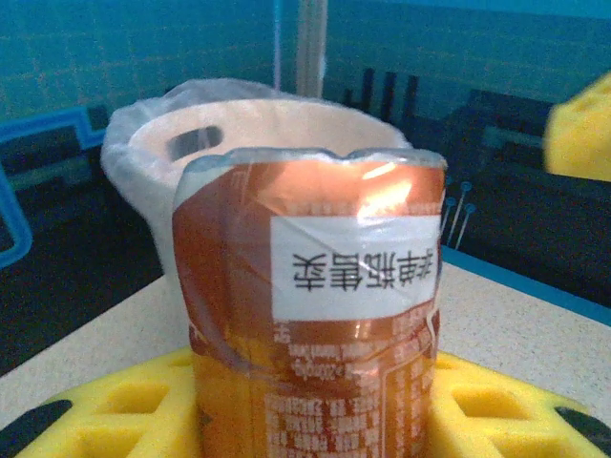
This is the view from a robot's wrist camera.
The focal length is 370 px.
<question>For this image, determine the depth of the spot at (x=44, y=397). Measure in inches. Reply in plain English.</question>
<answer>The distance from the camera to the spot at (x=44, y=397) is 17 in.</answer>
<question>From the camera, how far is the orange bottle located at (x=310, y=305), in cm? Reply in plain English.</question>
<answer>From the viewpoint of this photo, the orange bottle located at (x=310, y=305) is 5 cm away.</answer>
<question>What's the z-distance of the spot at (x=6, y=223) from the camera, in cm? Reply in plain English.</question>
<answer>The estimated depth of the spot at (x=6, y=223) from the camera is 41 cm.</answer>
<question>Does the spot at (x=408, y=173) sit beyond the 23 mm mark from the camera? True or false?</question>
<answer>true</answer>
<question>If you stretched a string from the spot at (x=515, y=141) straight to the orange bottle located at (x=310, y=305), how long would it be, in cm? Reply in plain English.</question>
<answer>distance from the spot at (x=515, y=141) to the orange bottle located at (x=310, y=305) is roughly 66 cm</answer>
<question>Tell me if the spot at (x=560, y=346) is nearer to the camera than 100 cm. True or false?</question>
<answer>true</answer>
